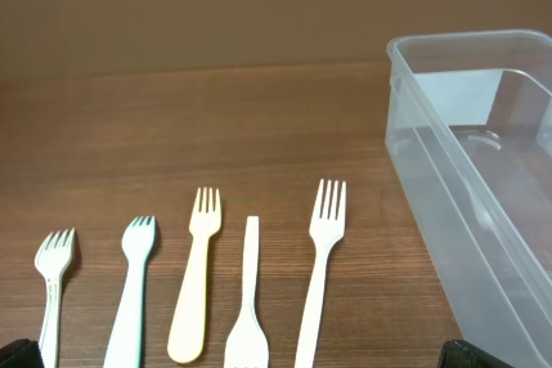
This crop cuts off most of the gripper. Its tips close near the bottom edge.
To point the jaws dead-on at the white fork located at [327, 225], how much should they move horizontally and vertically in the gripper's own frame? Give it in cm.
right: 6.8 centimeters, down: 8.6 centimeters
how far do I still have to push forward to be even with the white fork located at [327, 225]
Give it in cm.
22.6 centimeters
